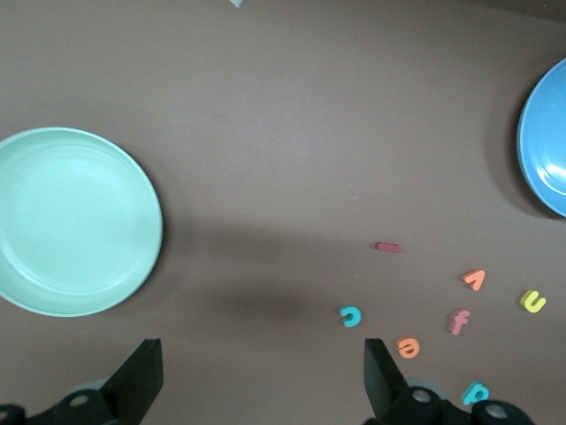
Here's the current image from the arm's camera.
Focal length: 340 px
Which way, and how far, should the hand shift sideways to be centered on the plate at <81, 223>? It comes to 21.5 centimeters left.
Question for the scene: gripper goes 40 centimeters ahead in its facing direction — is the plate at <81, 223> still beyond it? no
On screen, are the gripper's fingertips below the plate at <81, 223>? Yes.
